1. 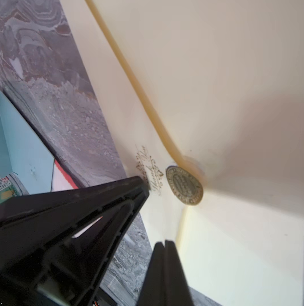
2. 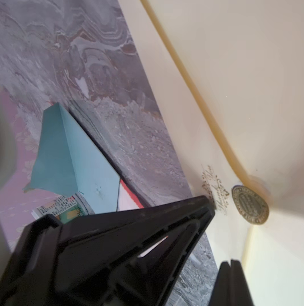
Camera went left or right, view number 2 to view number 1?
right
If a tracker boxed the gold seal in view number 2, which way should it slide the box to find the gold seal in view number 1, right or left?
left
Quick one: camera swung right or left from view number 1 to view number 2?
left
